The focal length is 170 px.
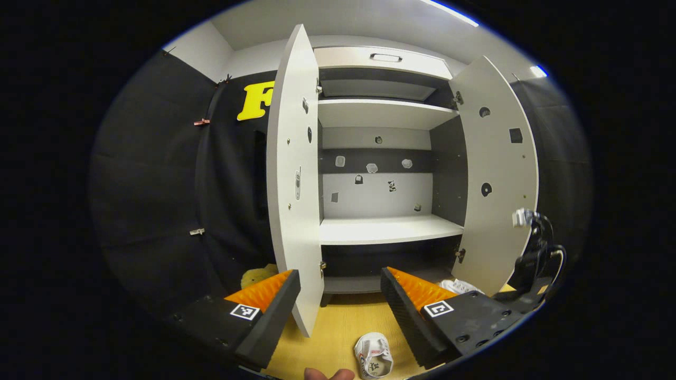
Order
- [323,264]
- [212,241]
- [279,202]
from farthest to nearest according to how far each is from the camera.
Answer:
1. [212,241]
2. [323,264]
3. [279,202]

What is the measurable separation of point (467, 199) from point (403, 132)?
42.9 cm

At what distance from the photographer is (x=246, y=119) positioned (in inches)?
31.75

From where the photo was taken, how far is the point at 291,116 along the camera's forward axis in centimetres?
20.8

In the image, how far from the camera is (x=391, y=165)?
677 millimetres

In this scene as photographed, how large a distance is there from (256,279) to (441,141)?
972 mm

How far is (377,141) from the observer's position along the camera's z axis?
67.1 centimetres

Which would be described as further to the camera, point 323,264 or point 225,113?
point 225,113

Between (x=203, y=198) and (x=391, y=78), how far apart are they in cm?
110.8

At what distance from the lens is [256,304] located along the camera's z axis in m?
0.08

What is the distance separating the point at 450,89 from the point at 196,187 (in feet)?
4.23

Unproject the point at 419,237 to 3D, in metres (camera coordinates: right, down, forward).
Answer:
(0.232, 0.149, 0.422)

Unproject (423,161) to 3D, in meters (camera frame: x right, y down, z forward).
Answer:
(0.386, -0.152, 0.671)

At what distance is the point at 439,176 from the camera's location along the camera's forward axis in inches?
23.73

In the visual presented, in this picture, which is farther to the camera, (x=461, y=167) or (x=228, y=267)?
(x=228, y=267)

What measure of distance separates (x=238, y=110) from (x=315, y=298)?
112.5 centimetres

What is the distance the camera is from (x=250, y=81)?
0.79m

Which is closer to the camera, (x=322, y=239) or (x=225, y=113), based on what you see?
(x=322, y=239)

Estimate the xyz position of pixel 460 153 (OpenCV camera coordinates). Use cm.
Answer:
(41.4, -14.5, 44.4)

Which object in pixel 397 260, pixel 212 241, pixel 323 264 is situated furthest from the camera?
pixel 212 241

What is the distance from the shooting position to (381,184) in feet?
2.24

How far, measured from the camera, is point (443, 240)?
0.53 metres

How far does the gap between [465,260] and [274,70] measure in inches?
57.81
